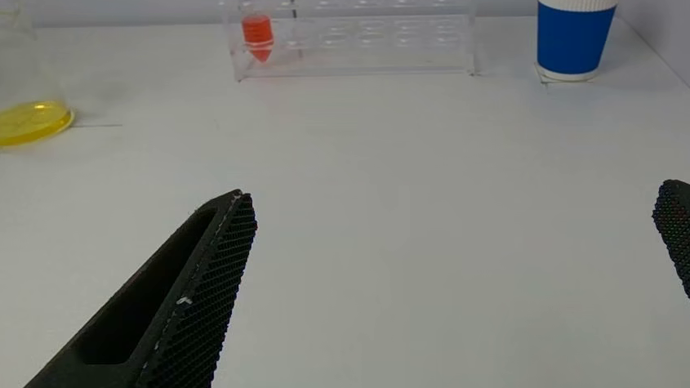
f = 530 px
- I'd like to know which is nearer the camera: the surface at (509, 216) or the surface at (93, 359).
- the surface at (93, 359)
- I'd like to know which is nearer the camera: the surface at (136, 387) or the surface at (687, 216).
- the surface at (136, 387)
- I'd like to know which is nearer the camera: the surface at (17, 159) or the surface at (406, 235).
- the surface at (406, 235)
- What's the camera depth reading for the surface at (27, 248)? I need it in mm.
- ~360 mm
